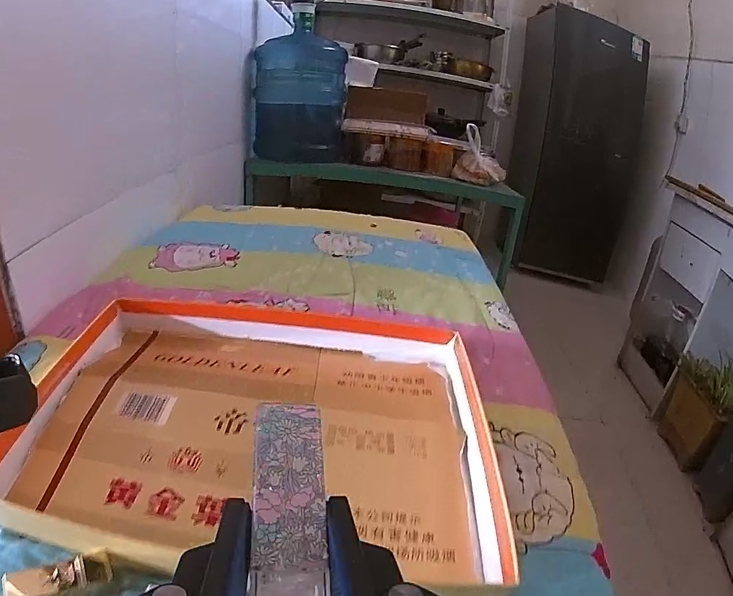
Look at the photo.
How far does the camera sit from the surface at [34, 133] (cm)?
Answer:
33.4 cm
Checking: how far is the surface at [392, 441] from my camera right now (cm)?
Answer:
27.9 cm
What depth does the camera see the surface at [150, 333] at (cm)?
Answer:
36.0 cm
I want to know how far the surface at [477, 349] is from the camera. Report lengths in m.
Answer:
0.418 m
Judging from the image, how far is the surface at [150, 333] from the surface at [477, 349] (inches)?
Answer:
12.0 in
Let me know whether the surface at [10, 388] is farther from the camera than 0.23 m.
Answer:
No
